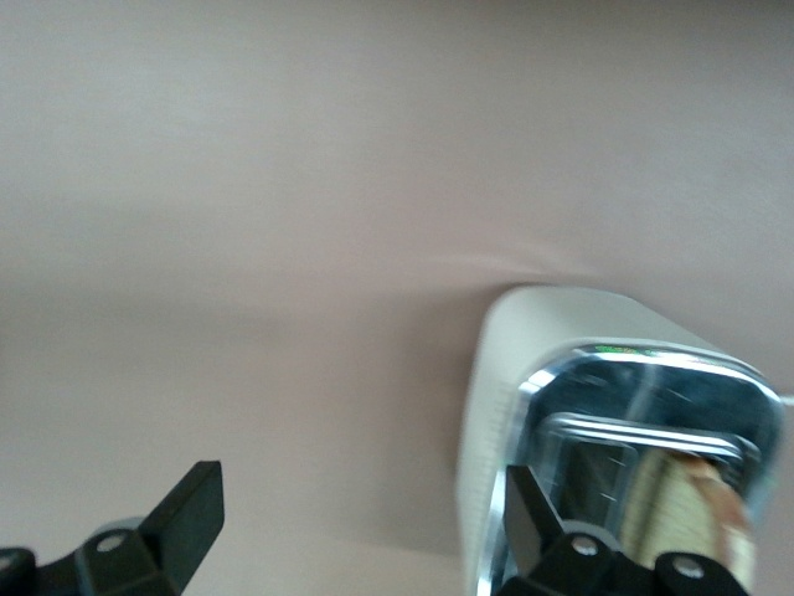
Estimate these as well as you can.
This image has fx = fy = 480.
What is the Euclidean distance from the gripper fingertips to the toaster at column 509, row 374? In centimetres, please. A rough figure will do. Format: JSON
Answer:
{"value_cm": 16}
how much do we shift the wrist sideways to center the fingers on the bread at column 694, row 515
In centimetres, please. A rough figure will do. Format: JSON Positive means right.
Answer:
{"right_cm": 17}
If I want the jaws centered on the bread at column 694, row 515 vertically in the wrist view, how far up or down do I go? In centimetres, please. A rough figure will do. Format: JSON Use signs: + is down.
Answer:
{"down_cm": 6}
